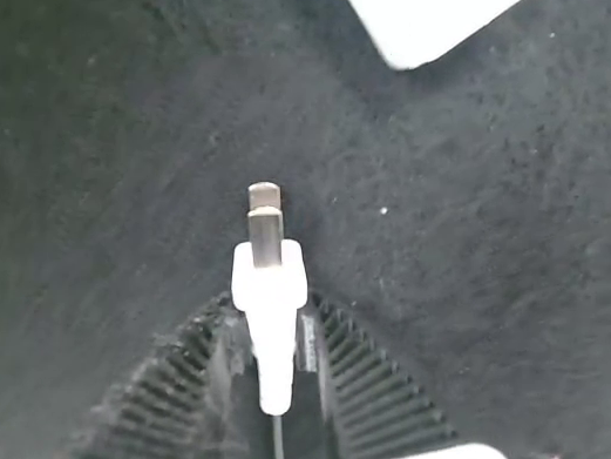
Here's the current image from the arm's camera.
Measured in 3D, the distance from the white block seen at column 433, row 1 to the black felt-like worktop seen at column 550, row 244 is 6.9 centimetres.
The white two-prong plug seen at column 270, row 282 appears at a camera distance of 11.0 centimetres.
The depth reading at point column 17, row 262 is 11.4 centimetres.
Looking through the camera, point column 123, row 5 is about 10.5 centimetres away.
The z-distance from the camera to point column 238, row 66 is 11.1 centimetres.
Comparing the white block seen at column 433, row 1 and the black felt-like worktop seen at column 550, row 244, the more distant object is the black felt-like worktop.
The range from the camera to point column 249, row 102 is 11.3 centimetres.
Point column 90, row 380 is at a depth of 12.2 centimetres.
